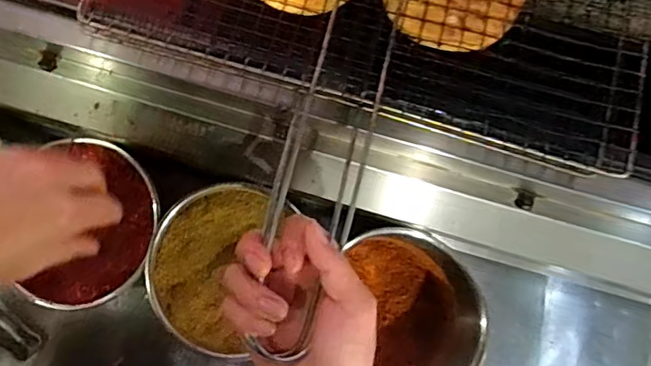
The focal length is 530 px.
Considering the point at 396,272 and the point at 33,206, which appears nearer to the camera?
the point at 33,206

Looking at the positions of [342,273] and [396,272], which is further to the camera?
[396,272]

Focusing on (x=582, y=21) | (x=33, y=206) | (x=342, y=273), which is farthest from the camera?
(x=582, y=21)

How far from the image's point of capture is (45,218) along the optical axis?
28.1 centimetres

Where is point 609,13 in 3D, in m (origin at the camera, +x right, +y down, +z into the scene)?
(0.265, -0.165, 0.555)

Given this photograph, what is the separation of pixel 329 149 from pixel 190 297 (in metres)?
0.20

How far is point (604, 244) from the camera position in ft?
4.30

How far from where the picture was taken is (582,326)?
0.68 meters

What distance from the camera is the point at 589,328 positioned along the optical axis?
0.68 meters

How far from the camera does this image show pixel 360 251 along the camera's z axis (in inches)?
22.94

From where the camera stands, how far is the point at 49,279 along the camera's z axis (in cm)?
46.7

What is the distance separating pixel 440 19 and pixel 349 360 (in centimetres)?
23.8

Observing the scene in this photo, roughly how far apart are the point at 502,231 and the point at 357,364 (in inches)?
38.79

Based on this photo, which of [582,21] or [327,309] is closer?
[327,309]

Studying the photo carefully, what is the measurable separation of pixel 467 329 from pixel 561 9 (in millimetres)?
318

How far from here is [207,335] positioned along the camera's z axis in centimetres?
49.4

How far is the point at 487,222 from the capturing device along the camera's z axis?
1.27 m

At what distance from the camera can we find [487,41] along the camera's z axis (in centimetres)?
39.8

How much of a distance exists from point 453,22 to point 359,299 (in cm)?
20.4

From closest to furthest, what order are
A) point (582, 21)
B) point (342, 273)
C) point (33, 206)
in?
point (33, 206), point (342, 273), point (582, 21)

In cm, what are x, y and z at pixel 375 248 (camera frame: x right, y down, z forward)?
(4.7, 6.6, 58.6)

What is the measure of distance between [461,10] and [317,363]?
26.0 cm

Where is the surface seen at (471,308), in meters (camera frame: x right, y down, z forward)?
(0.127, 0.112, 0.537)
